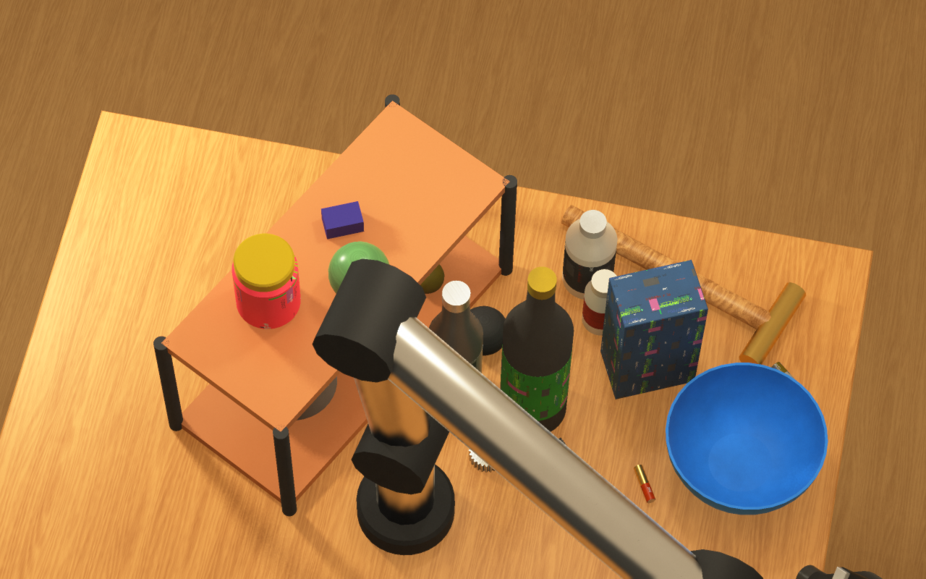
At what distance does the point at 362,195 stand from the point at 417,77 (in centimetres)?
129.8

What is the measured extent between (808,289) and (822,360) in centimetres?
9.2

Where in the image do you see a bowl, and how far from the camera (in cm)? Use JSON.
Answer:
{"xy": [746, 438], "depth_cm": 312.4}

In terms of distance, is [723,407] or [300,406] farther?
[723,407]

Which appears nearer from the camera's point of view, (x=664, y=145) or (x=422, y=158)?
(x=422, y=158)

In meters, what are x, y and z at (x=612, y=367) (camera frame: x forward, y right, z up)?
(3.122, 0.168, -0.087)

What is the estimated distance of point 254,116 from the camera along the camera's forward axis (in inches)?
168.48

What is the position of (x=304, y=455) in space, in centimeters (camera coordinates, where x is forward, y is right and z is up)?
(309.9, -17.7, -18.5)

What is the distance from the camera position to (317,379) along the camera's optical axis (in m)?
2.933

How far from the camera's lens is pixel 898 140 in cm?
427.1

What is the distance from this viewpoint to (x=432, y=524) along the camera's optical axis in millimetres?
3037

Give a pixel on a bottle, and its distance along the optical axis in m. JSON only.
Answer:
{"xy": [587, 251], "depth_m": 3.122}

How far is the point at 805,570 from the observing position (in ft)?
9.766

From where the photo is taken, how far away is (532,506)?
3.086 metres

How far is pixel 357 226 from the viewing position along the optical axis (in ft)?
9.858

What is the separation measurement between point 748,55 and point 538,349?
4.919 ft

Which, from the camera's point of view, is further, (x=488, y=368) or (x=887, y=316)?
(x=887, y=316)

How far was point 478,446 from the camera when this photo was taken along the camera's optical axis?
268.6cm

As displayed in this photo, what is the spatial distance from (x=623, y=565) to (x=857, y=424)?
4.683 feet
